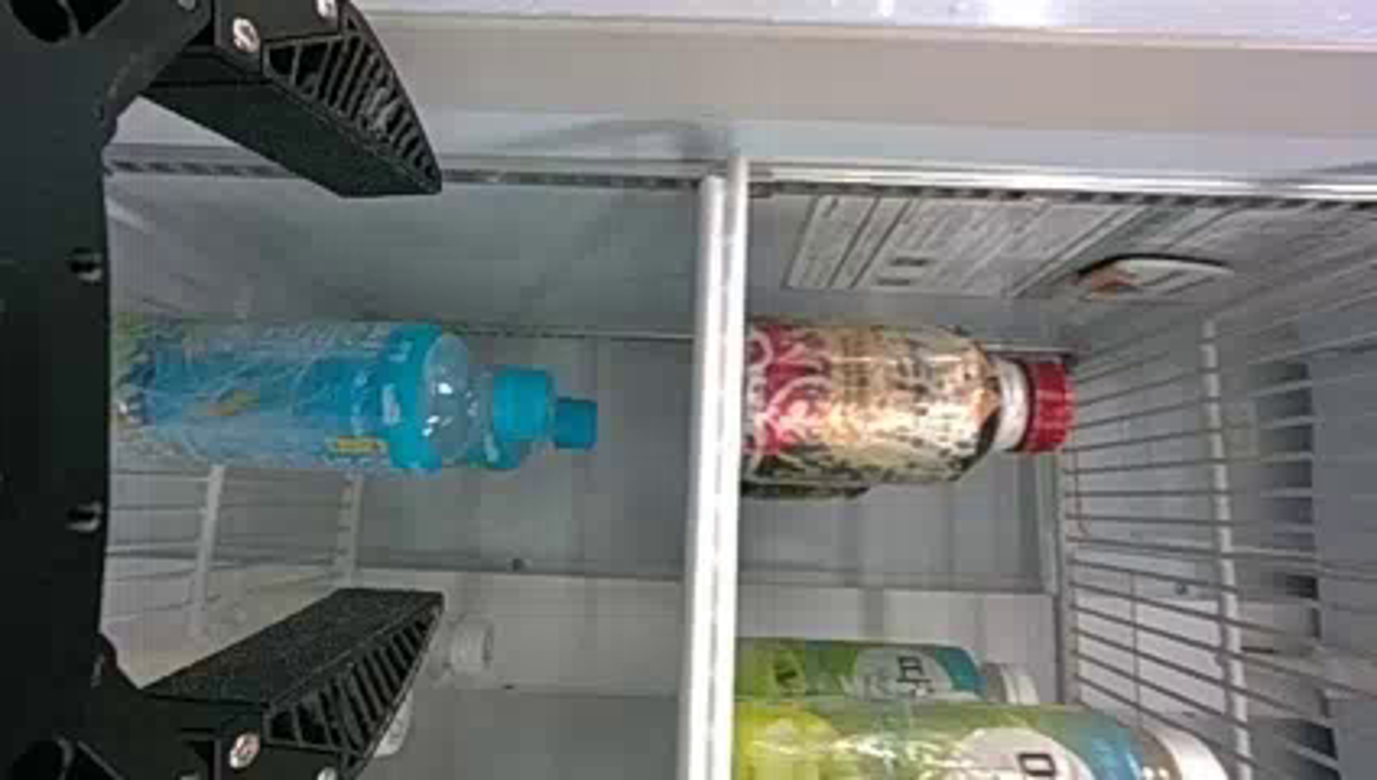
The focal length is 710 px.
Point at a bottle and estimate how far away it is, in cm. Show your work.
Pixel: (881, 404)
Endpoints: (905, 483), (912, 330)
Size in pixels = sqrt((912 - 905)^2 + (483 - 330)^2) = 153 px
Physical size ≈ 5.7 cm
Depth = focal length * physical size / size in pixels = 710 * 5.7 / 153 = 26.5 cm
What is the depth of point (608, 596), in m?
0.551
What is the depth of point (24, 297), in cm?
6.9
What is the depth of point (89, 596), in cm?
7.5
